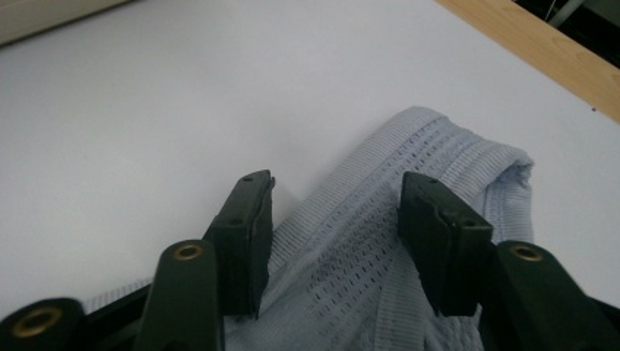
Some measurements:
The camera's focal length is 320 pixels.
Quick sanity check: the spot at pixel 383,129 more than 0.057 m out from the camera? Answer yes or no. yes
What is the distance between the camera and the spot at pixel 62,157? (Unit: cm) 10.8 cm, roughly.
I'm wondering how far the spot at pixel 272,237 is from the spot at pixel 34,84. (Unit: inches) My estimate is 4.4 in.
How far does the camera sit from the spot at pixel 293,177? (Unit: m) That's 0.120 m.
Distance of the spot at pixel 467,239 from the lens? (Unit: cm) Close to 6.6 cm.
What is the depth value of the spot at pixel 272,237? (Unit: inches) 3.6 in.
